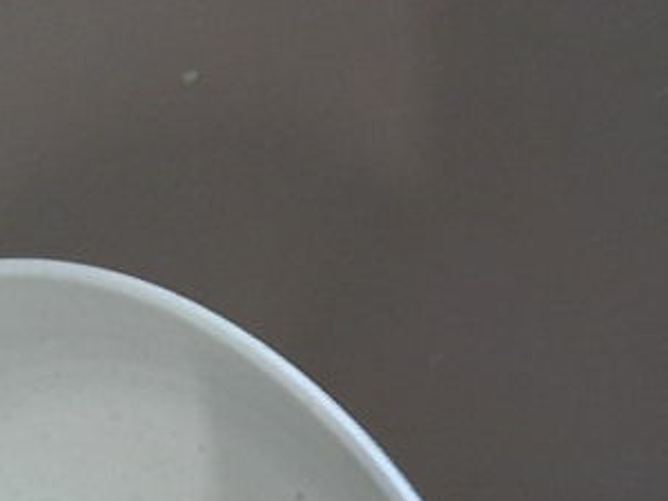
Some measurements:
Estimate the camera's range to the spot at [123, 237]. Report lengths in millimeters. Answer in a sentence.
Measured from the camera, the spot at [123, 237] is 284 millimeters away.

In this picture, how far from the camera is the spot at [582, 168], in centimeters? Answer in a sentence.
The range from the camera to the spot at [582, 168] is 22.9 centimeters.

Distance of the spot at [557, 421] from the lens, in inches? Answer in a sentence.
From the lens, the spot at [557, 421] is about 9.0 inches away.

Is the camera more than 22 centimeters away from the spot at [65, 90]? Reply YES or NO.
YES

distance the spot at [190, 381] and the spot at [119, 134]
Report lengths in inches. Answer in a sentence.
The vector from the spot at [190, 381] to the spot at [119, 134] has a length of 4.7 inches.

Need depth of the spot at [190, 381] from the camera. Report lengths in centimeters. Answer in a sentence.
From the lens, the spot at [190, 381] is about 18.2 centimeters away.

